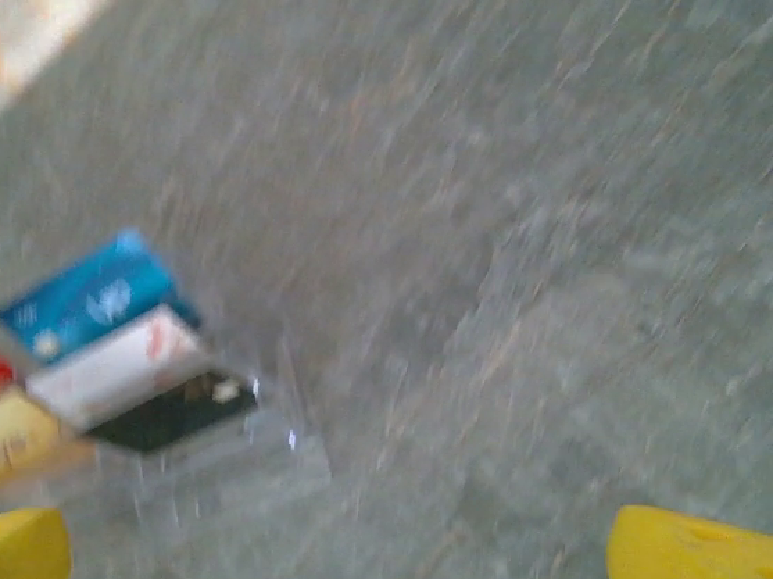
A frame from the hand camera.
Suppose the black card @ (x=213, y=396) gets towed away from the gold card @ (x=6, y=440). Which side of the black card @ (x=213, y=396) is at the front, right or left? Format: JSON
=> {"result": "right"}
Which horizontal direction in the image must a gripper holding the black card @ (x=213, y=396) go to deliver it to the gold card @ (x=6, y=440), left or right? Format: JSON
=> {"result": "left"}
